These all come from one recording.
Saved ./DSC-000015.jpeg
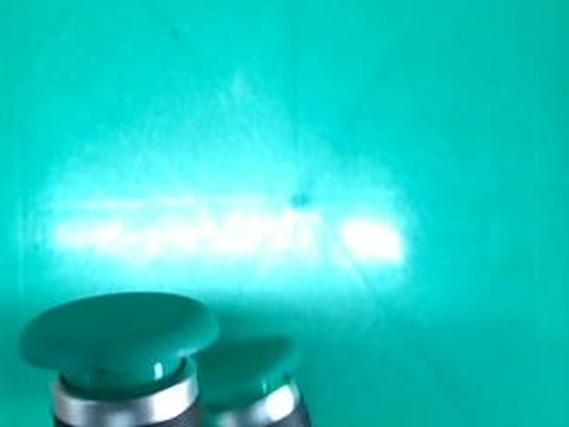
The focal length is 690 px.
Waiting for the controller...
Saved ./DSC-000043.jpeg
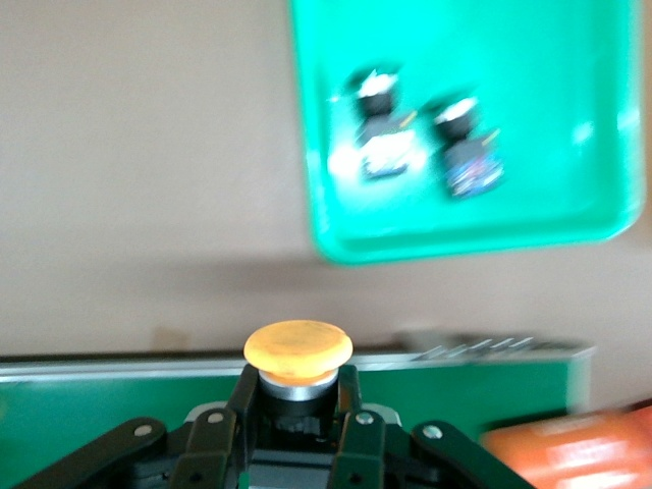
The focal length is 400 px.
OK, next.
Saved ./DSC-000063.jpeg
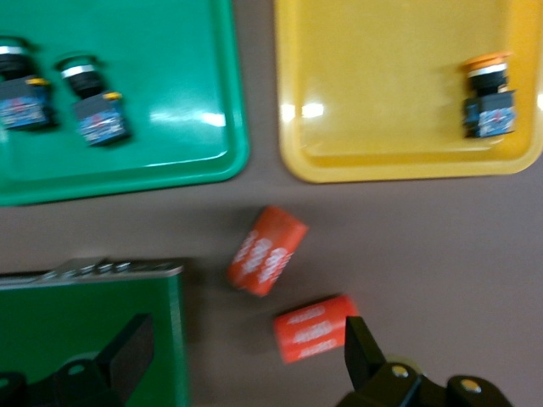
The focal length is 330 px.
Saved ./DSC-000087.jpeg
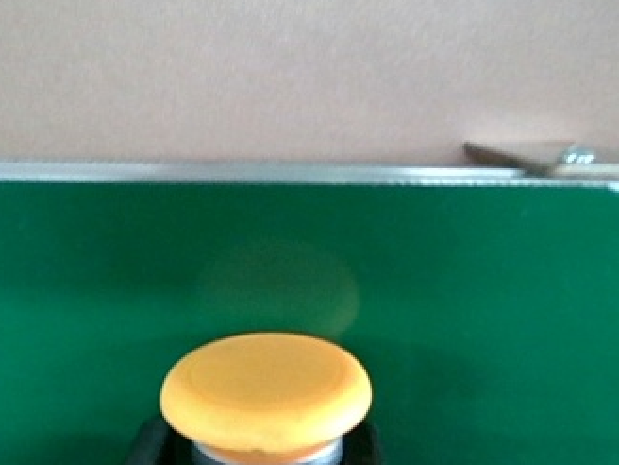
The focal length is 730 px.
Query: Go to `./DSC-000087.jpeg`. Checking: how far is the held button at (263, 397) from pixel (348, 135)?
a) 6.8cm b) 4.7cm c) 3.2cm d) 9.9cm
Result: d)
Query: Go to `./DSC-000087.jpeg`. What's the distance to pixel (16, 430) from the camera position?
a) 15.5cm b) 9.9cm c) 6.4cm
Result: a)
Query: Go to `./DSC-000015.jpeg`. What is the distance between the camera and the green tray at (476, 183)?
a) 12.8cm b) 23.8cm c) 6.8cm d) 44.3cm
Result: b)
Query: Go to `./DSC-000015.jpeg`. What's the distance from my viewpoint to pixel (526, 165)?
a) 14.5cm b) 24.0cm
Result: b)
